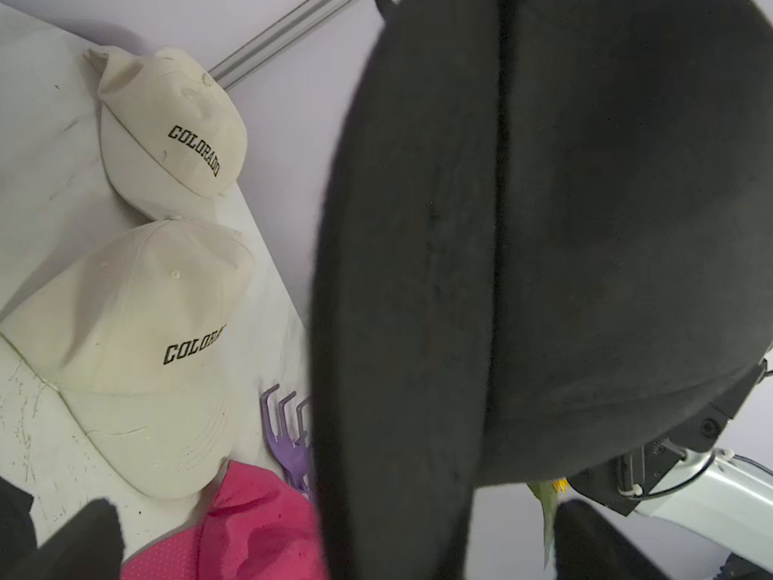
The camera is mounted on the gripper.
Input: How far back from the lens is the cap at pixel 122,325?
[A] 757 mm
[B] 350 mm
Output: [B]
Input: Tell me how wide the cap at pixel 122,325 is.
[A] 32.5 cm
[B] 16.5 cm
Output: [B]
